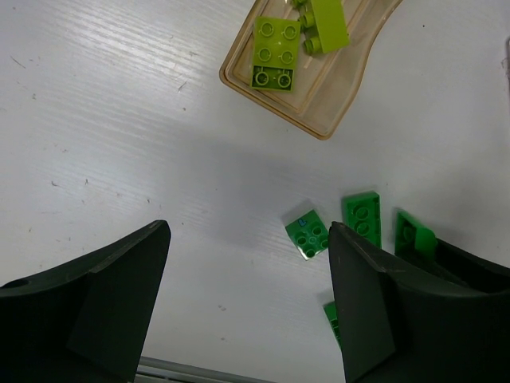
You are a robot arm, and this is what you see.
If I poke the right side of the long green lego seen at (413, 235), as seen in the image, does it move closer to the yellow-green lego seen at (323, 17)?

yes

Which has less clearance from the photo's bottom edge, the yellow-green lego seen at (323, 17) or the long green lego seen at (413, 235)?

the long green lego

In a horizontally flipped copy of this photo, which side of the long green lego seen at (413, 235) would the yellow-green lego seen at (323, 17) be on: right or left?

right

